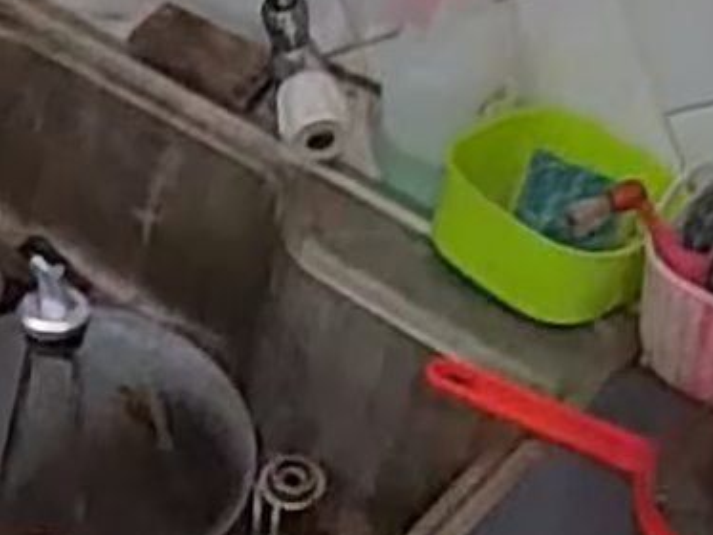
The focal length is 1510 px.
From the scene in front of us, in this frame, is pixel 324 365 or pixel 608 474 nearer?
pixel 608 474

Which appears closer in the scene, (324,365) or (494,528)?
(494,528)

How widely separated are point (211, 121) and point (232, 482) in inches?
9.72

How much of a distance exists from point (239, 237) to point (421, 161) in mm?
142

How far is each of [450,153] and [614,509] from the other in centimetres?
26.2

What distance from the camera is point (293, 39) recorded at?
96.1 cm

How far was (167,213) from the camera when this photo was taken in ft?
3.51

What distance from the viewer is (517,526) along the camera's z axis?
804mm

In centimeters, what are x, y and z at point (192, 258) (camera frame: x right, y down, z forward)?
(-11.7, -0.6, 106.8)

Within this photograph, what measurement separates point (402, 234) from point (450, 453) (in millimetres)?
140

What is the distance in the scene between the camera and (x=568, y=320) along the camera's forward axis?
0.90 metres

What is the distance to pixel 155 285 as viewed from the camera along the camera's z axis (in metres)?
1.09

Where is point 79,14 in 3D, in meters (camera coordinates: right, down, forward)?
(-0.208, -0.190, 1.132)

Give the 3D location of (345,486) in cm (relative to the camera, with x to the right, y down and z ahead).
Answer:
(-0.8, 14.3, 98.5)

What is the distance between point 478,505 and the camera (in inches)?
32.19

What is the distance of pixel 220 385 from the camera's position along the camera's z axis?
41.68 inches

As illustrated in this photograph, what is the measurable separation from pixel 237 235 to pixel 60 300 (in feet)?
1.08

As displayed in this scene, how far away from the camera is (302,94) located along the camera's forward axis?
94.1cm

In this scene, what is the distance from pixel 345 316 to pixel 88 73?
0.28m

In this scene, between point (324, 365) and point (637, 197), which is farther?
point (324, 365)

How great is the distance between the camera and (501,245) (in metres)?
0.91
